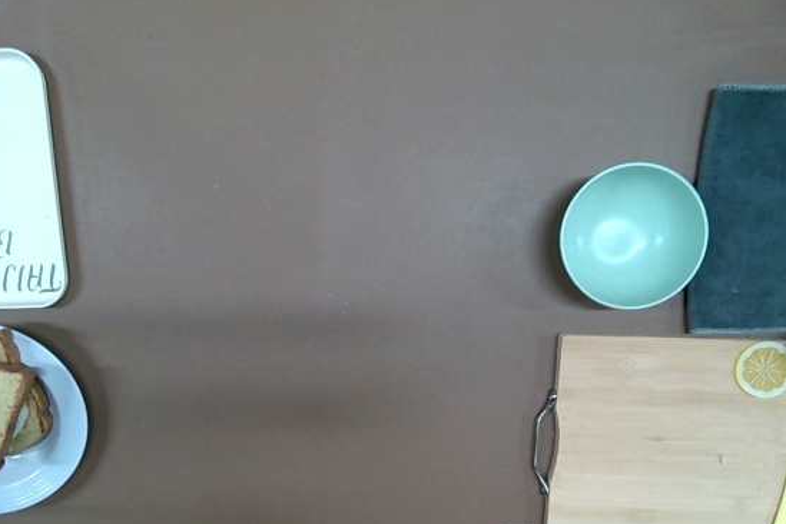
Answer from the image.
Before the grasp: does the blue bowl fit within a 7 cm grip aperture?
no

